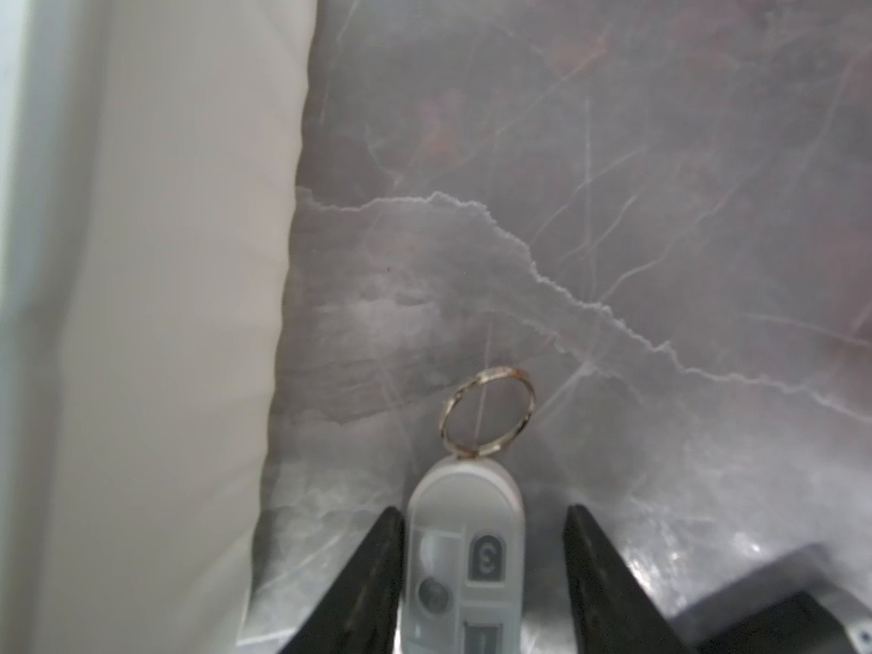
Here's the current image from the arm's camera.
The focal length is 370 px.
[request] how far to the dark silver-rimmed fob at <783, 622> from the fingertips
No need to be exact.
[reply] 7 centimetres
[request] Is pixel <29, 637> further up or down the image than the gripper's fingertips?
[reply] down
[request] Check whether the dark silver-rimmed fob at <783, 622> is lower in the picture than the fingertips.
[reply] yes
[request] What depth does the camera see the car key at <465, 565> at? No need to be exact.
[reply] 8 centimetres
